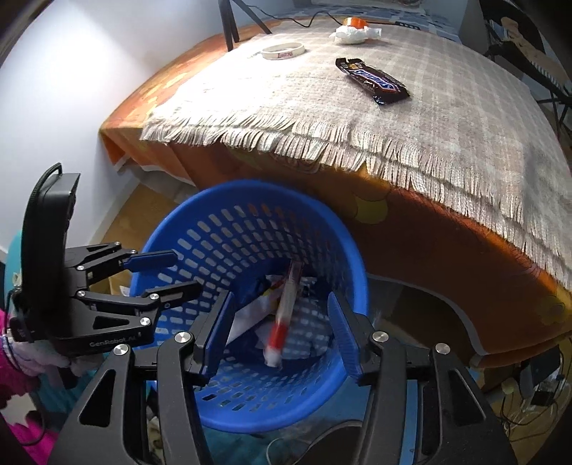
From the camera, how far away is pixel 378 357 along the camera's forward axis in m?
0.067

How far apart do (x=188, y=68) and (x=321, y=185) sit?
0.518m

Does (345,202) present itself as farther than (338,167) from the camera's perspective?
Yes

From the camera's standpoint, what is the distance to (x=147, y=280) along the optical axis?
229mm

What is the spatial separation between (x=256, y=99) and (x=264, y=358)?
0.376 metres

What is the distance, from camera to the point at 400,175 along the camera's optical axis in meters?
0.134

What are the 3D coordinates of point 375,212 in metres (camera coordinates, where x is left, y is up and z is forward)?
(-0.075, 0.020, 0.164)

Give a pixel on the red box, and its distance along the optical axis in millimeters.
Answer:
[284, 315], 328 millimeters

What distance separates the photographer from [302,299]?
0.351 metres

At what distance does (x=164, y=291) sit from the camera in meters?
0.153

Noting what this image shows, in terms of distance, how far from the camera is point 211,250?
0.312 metres

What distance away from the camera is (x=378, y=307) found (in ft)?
1.197

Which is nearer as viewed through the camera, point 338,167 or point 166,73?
point 338,167

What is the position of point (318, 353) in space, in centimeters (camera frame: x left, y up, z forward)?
(-5.7, -17.8, 30.4)

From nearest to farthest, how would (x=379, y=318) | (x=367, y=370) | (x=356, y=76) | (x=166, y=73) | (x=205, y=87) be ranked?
(x=367, y=370), (x=356, y=76), (x=205, y=87), (x=379, y=318), (x=166, y=73)

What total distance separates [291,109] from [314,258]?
8.11 inches

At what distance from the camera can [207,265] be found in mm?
322

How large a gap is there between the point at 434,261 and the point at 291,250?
0.221m
